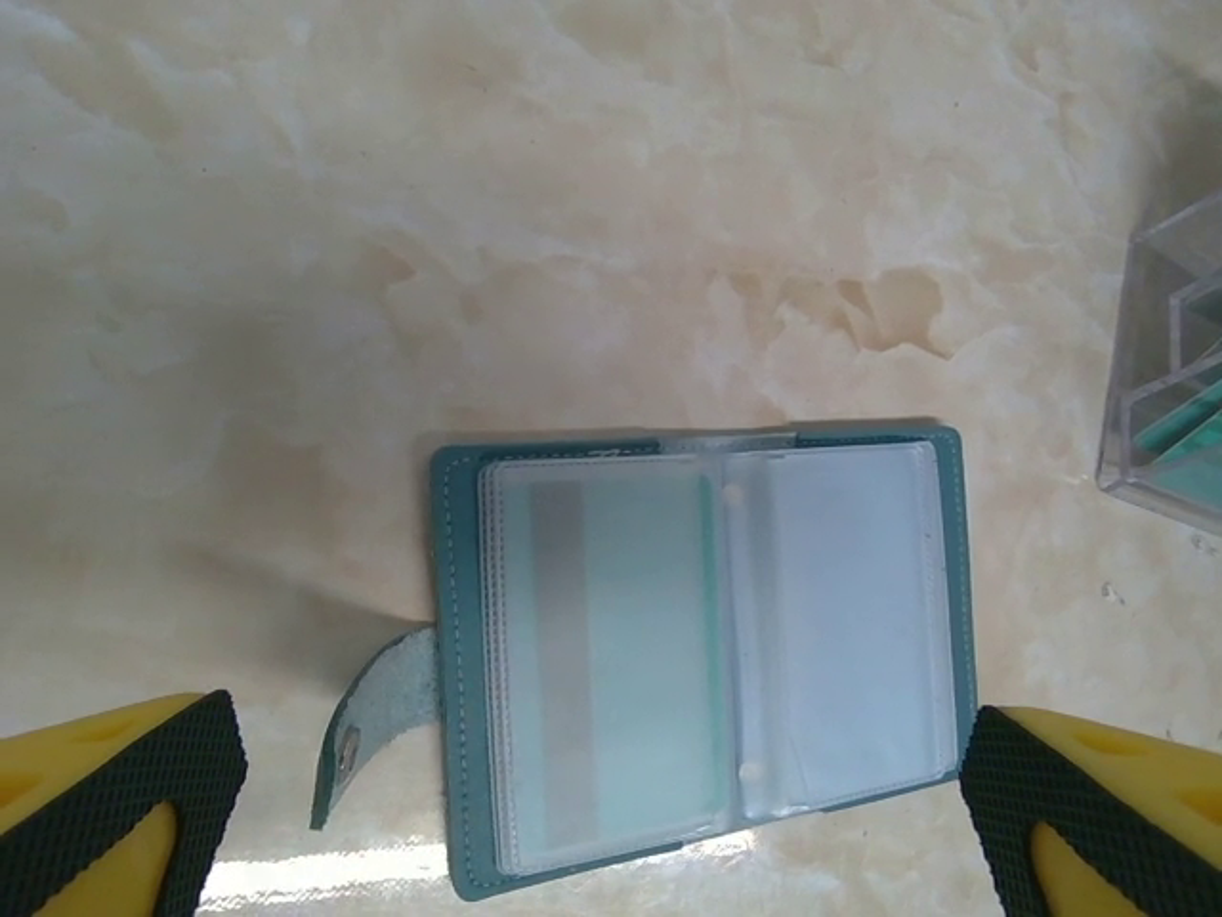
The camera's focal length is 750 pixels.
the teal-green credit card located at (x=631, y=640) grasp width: 10 centimetres
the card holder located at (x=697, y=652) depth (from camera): 19 centimetres
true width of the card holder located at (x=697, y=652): 10 centimetres
